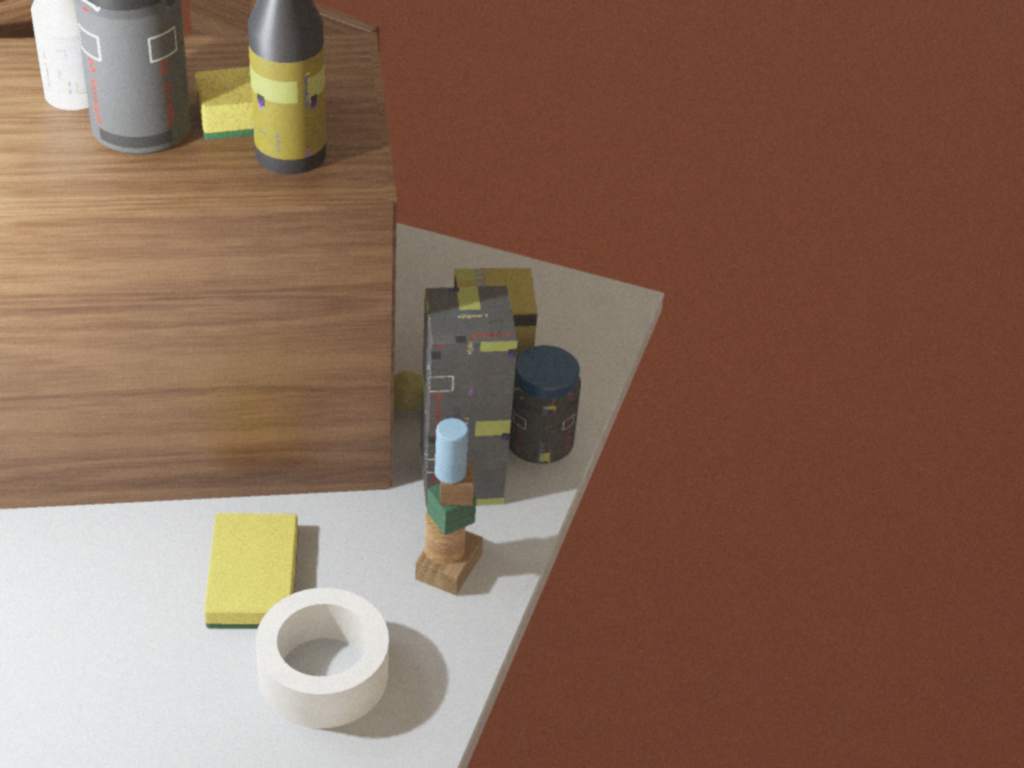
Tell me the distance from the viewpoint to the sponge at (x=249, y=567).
1.47 meters.

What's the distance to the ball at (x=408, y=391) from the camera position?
1.62 meters.

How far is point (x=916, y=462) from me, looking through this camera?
2.72 meters.

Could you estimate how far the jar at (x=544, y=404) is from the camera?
1.55 meters.

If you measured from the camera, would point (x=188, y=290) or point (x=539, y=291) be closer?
Point (x=188, y=290).

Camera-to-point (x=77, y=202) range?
1.32 meters.

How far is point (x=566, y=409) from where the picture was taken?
1.57 meters.

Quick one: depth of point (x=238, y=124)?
1.39 meters.

